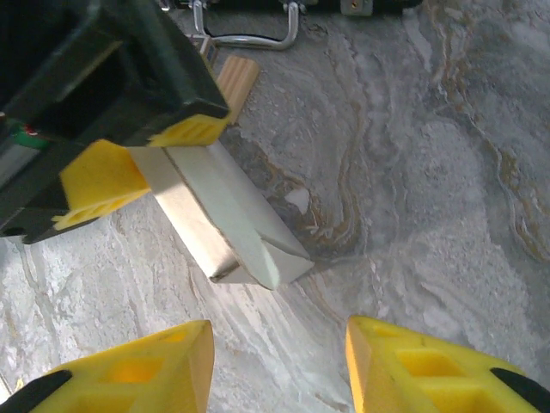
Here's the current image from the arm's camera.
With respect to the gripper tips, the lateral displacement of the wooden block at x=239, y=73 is 3.3 centimetres left.
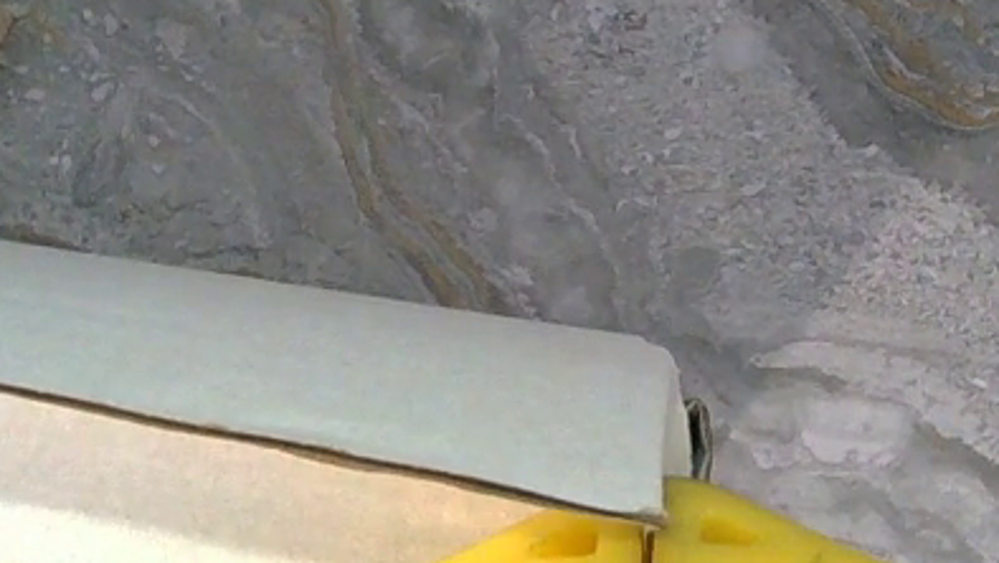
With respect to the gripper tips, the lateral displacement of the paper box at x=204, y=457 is 3.9 centimetres left.
